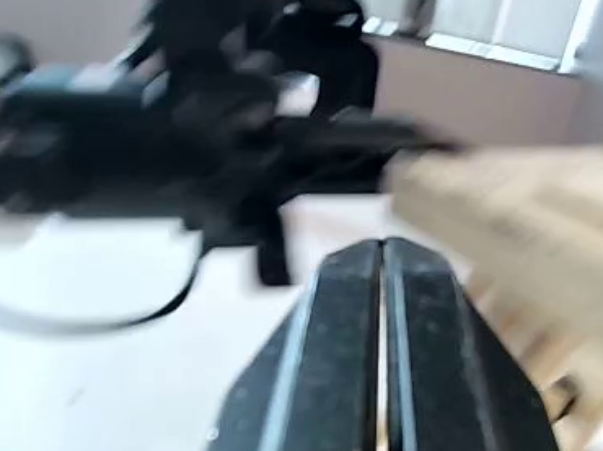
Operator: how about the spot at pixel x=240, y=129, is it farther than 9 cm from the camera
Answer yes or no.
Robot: yes
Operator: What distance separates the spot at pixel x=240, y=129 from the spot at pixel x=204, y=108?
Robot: about 1.4 cm
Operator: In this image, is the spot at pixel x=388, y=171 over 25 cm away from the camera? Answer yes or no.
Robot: no
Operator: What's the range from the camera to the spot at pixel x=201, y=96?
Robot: about 16.8 cm
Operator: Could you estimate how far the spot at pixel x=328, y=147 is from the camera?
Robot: about 18.6 cm
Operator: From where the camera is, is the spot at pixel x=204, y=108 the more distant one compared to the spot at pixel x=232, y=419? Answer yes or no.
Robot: yes
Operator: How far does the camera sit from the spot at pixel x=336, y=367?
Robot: about 6.1 cm
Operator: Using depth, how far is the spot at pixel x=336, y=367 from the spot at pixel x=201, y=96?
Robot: about 12.8 cm
